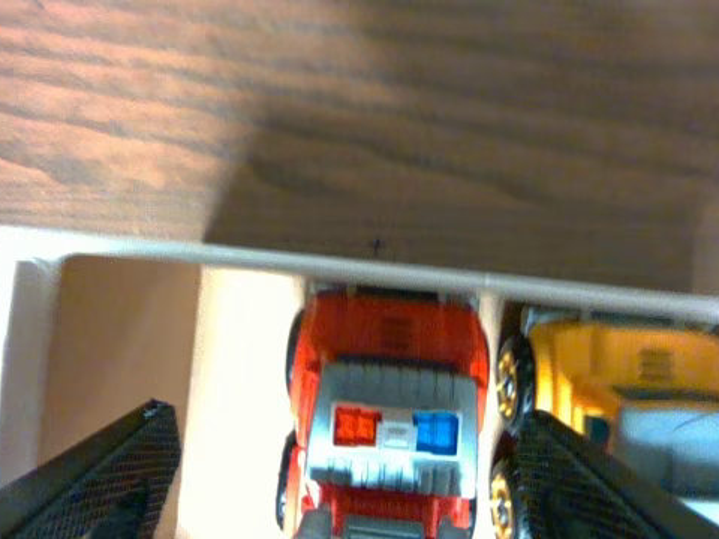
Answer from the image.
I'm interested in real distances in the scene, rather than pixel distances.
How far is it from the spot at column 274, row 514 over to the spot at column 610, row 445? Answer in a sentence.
It's about 12.3 cm.
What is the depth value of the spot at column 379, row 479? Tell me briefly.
10.7 cm or so.
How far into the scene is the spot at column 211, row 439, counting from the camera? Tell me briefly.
Around 18.1 cm.
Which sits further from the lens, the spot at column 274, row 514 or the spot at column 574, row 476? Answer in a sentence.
The spot at column 274, row 514, it's more distant.
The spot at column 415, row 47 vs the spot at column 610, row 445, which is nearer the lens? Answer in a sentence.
The spot at column 610, row 445 is nearer the lens.
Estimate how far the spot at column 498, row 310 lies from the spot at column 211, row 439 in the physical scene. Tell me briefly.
Looks like 11.6 cm.
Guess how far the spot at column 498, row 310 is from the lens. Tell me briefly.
17.6 cm or so.
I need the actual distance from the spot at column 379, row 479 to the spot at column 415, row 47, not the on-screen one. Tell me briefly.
About 14.9 cm, straight-line.
